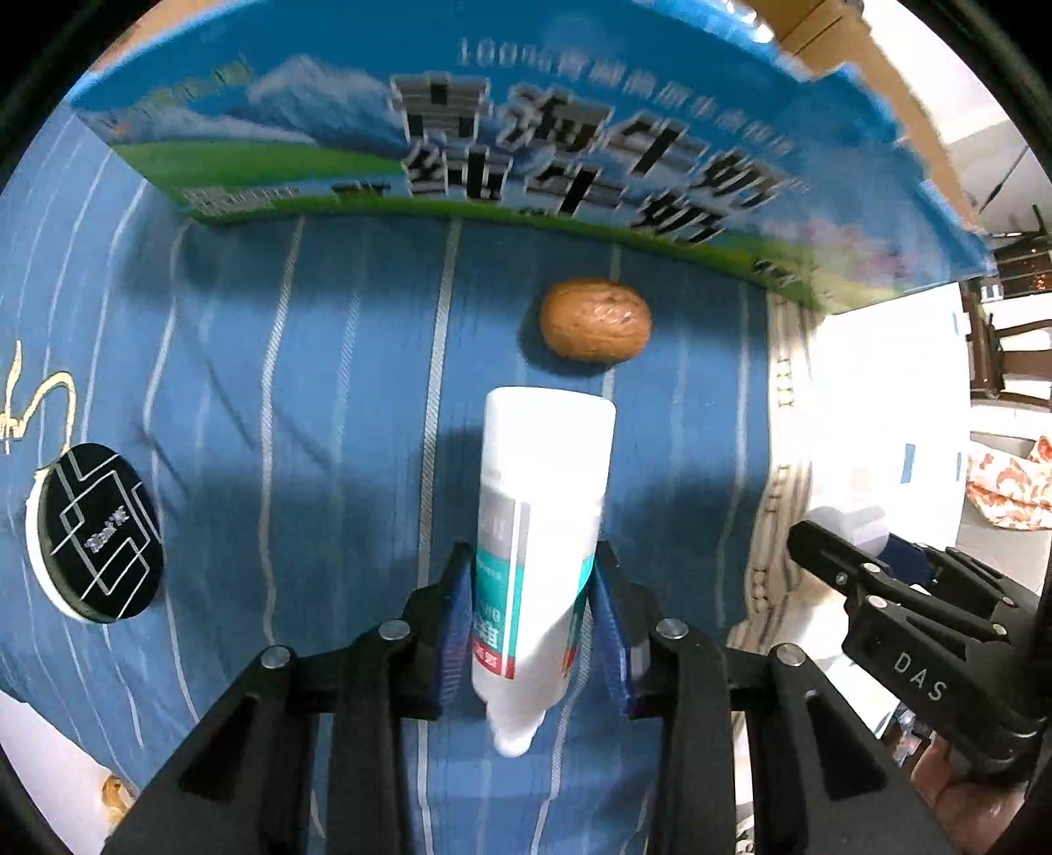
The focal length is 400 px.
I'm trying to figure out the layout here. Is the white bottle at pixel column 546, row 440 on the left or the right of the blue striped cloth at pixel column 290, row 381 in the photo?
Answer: right
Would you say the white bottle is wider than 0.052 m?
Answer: No.
